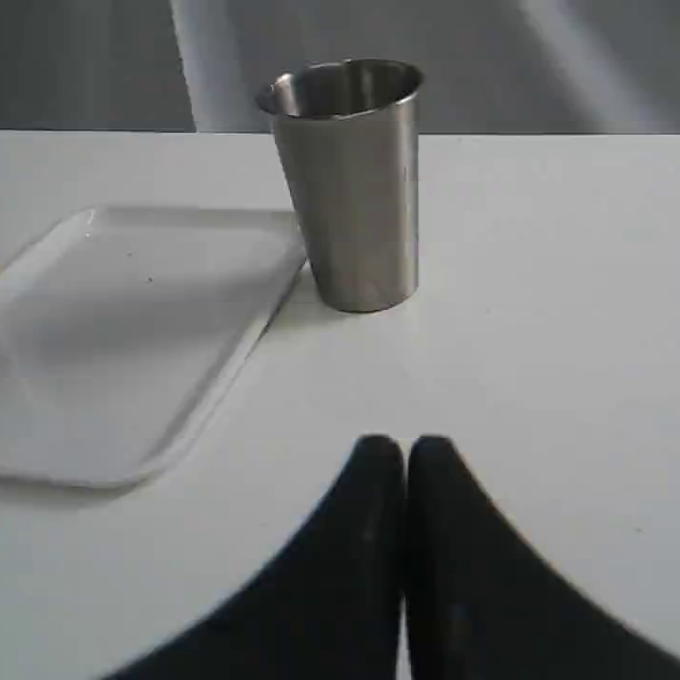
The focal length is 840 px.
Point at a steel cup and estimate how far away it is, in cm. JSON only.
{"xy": [348, 184], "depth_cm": 43.8}
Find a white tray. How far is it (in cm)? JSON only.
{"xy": [66, 340], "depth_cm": 48.4}
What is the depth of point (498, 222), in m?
0.576
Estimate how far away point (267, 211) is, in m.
0.597
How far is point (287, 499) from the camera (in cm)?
36.6
